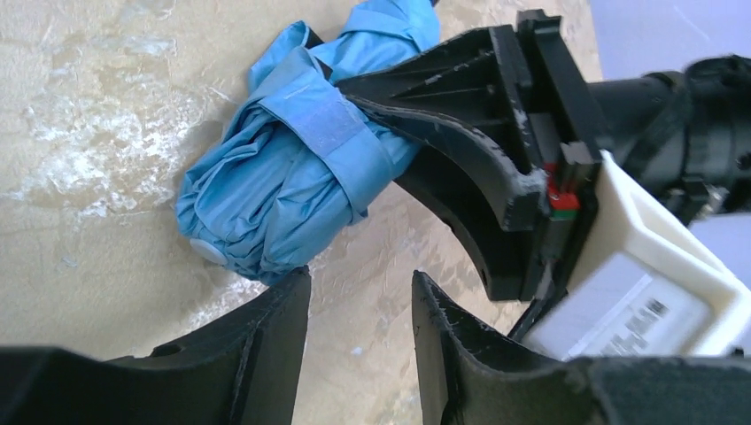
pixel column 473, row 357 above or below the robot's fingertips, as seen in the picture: Below.
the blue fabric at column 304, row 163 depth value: 145 mm.
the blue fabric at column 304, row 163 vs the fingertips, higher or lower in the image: Higher.
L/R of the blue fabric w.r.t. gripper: Left.
